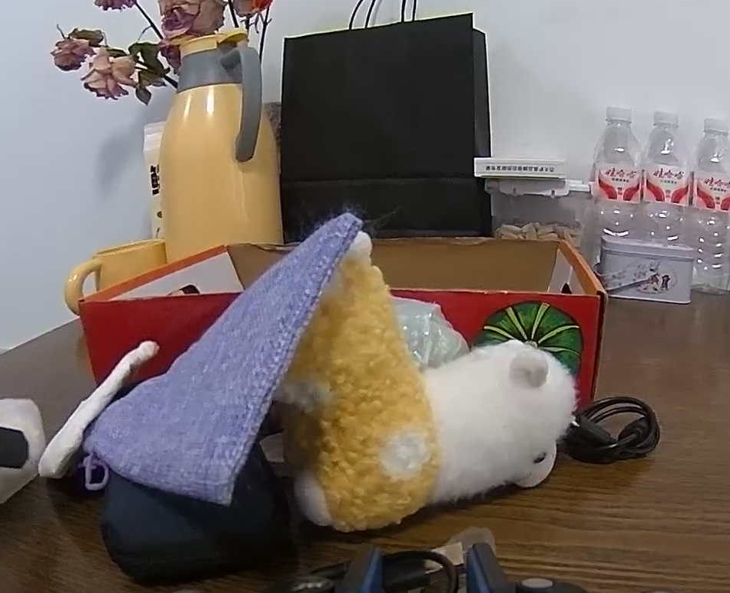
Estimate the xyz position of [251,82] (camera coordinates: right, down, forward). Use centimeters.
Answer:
(-12.0, -22.7, 55.8)

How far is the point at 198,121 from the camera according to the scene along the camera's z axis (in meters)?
0.592

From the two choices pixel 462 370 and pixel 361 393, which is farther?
pixel 462 370

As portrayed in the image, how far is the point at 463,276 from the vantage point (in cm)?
51.8

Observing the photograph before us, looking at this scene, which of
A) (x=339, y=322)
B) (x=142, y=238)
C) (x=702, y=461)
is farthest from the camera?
(x=142, y=238)

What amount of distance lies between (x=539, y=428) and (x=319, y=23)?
0.753 meters

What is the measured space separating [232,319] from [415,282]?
346 millimetres

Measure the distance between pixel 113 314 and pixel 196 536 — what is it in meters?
0.215

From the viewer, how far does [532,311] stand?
11.25 inches

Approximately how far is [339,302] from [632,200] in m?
0.576

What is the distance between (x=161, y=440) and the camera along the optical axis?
174 millimetres

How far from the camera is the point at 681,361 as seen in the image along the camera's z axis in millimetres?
383

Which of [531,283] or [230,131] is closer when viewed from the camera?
[531,283]

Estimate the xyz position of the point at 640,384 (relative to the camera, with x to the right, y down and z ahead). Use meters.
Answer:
(0.181, 0.053, 0.340)

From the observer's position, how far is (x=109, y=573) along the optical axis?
188mm

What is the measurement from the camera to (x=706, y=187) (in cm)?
60.1

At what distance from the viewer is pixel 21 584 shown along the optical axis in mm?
179
